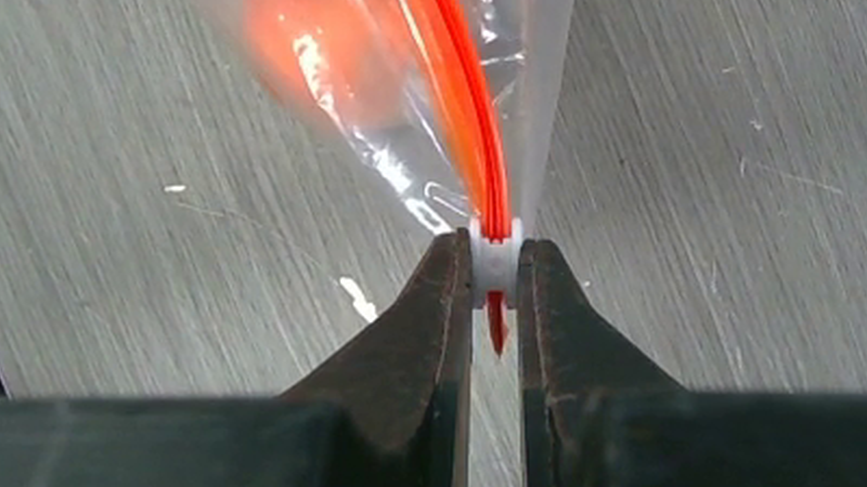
Measured from the fingertips, the white slider @ (493, 256) is 1 cm away.
